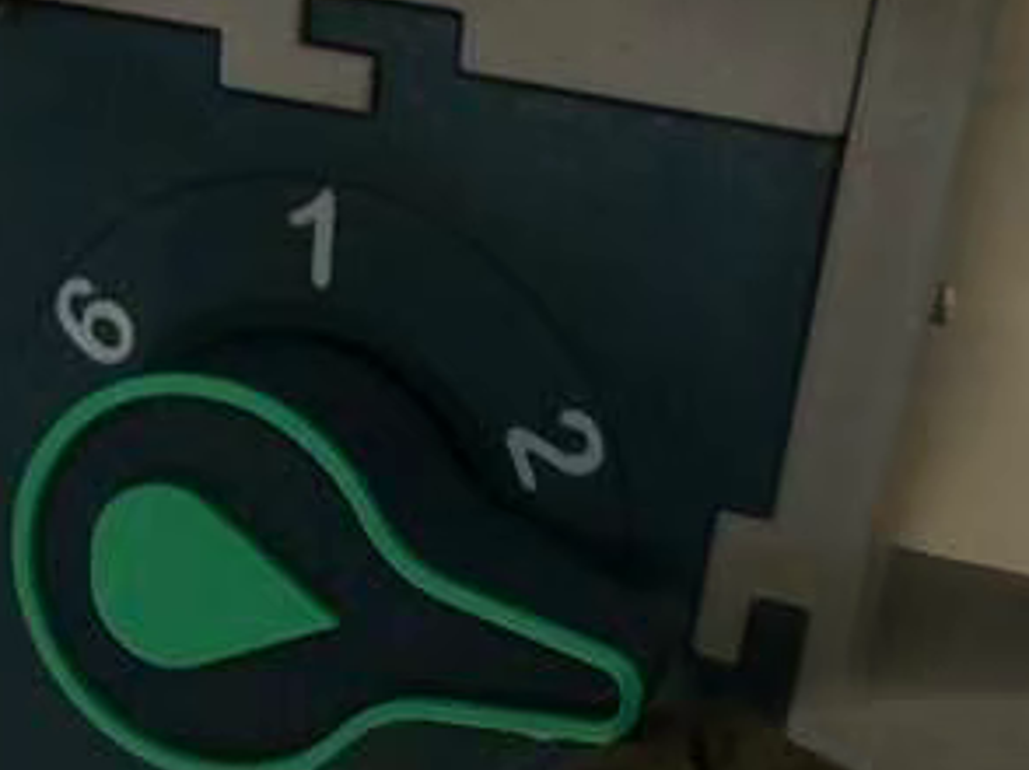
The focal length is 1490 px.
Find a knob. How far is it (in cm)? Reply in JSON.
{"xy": [225, 589], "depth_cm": 14.2}
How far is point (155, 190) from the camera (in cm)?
15.4
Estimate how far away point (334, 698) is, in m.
0.14
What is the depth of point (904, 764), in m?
0.15
